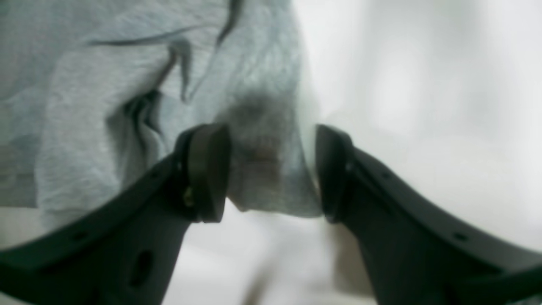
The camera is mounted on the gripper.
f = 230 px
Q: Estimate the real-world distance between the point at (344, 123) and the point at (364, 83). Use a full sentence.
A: The segment joining the point at (344, 123) and the point at (364, 83) has a length of 1 inch.
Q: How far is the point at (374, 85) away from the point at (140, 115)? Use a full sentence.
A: The distance from the point at (374, 85) to the point at (140, 115) is 6 inches.
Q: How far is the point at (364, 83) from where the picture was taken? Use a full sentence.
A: The distance between the camera and the point at (364, 83) comes out to 5 inches.
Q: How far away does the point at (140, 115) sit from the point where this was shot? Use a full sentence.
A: The camera is separated from the point at (140, 115) by 6 inches.
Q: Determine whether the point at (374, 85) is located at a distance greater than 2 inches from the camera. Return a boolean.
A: True
